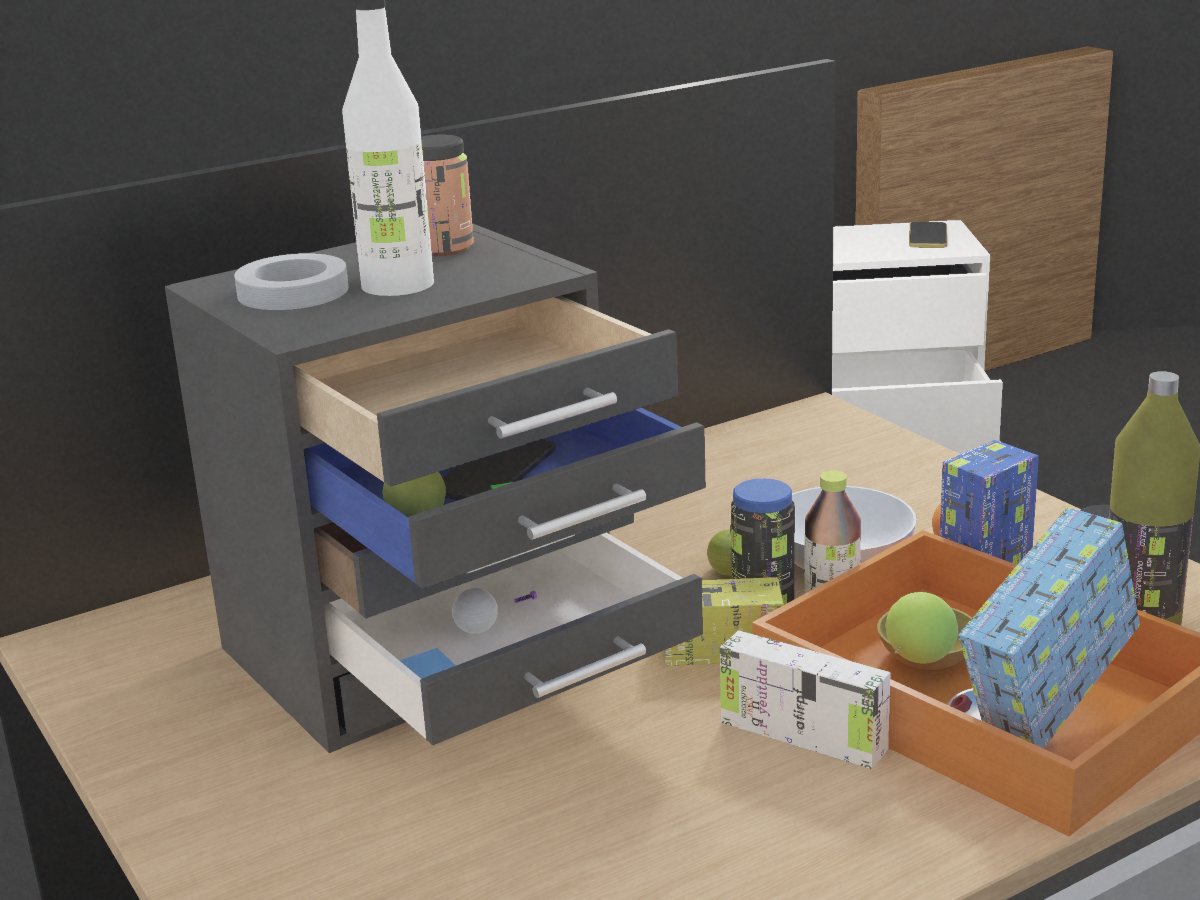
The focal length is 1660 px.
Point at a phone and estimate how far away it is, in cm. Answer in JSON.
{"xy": [496, 469], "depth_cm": 169.2}
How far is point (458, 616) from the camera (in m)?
1.727
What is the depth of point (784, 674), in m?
1.687
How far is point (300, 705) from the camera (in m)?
1.775
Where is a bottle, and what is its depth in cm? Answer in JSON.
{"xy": [1157, 497], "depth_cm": 177.7}
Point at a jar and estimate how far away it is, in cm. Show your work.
Position in the image: (764, 533)
Endpoints: (731, 541), (794, 541)
Apparent size = 794 - 731 = 63 px
Actual size ≈ 7.3 cm
Depth = focal length · actual size / apparent size = 1660 · 7.3 / 63 = 192.3 cm
